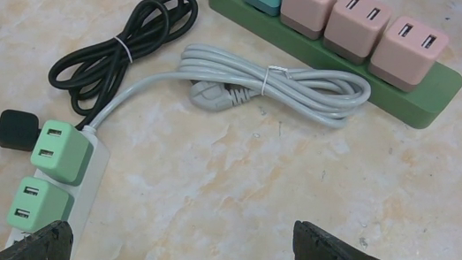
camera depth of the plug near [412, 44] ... 0.272 m
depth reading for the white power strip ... 0.336 m
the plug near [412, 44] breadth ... 0.041 m
